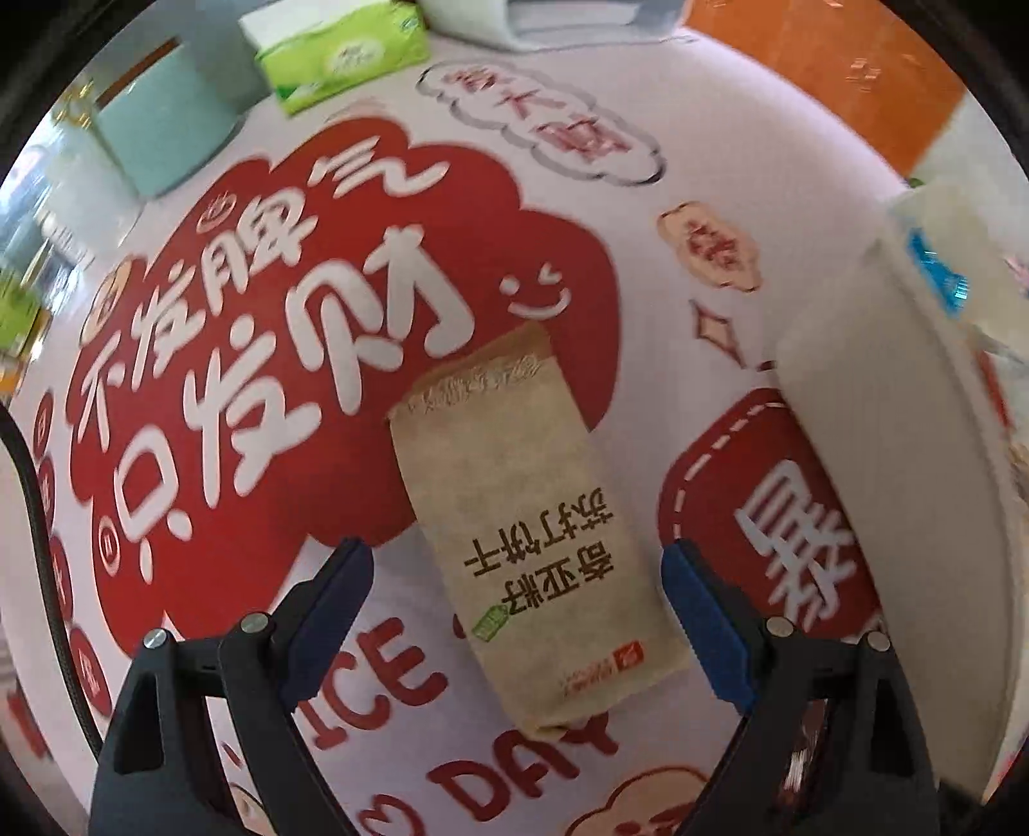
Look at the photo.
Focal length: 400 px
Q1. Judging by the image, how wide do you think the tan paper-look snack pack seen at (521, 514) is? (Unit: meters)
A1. 0.055

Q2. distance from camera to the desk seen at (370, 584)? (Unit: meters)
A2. 0.108

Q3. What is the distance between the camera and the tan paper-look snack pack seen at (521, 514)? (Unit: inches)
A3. 4.4

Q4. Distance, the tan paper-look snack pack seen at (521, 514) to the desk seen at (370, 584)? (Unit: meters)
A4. 0.050

